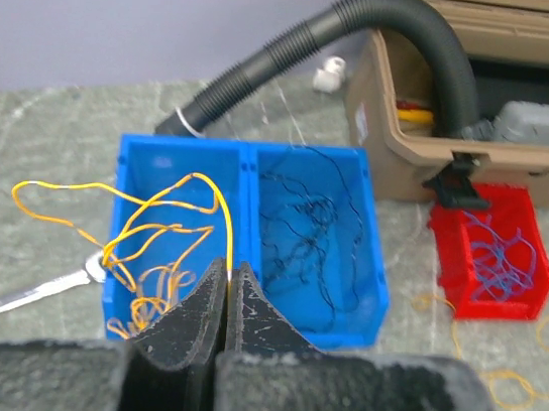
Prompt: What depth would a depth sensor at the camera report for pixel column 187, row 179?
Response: Somewhere near 57.2 cm.

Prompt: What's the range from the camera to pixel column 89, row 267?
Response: The depth is 53.7 cm.

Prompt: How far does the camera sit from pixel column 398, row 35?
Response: I'd estimate 60.6 cm.

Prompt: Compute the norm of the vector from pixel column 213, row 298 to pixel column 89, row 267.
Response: It comes to 49.0 cm.

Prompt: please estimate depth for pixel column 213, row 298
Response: 10.3 cm or so.

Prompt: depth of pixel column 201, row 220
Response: Looks like 59.8 cm.

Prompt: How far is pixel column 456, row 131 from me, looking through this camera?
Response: Roughly 60.6 cm from the viewpoint.

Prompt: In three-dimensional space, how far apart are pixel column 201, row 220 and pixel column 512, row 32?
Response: Estimated: 51.8 cm.

